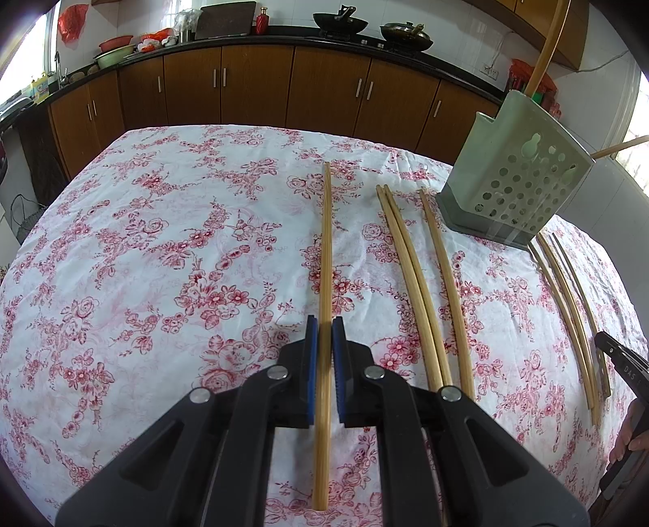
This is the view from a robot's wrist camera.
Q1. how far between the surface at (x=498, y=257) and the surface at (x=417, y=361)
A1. It comes to 0.146 m.

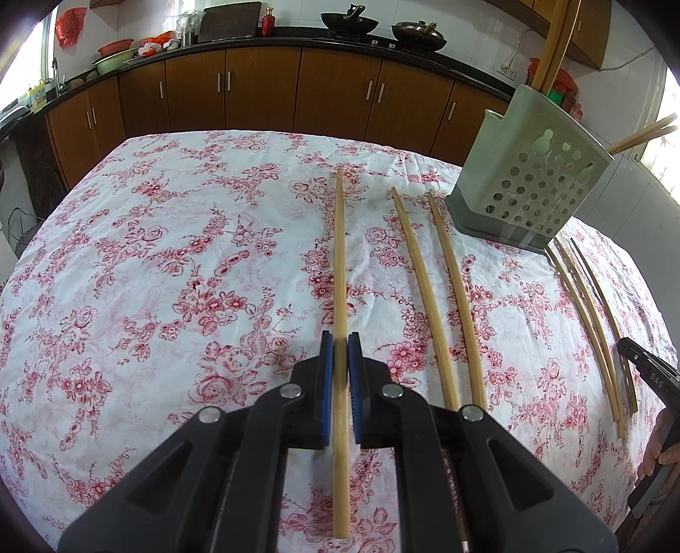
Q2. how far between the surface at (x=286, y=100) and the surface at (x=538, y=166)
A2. It comes to 1.245 m.

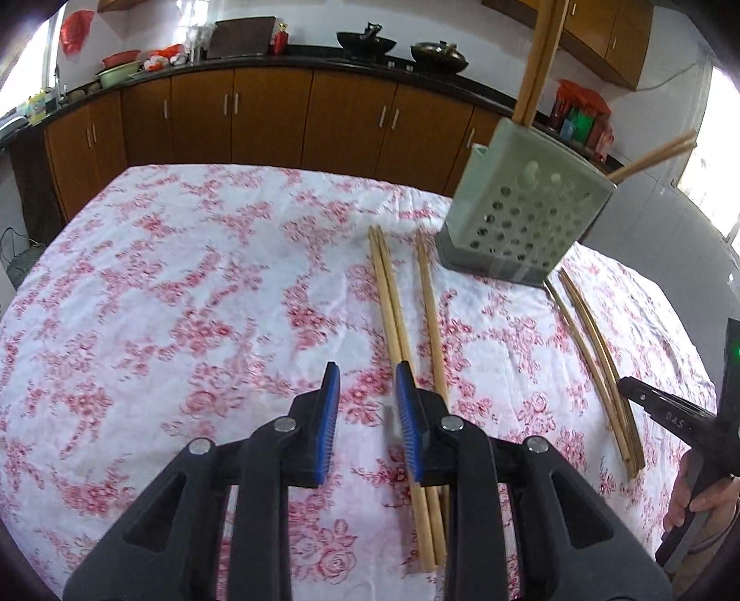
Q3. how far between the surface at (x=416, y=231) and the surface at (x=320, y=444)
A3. It comes to 0.236 m.

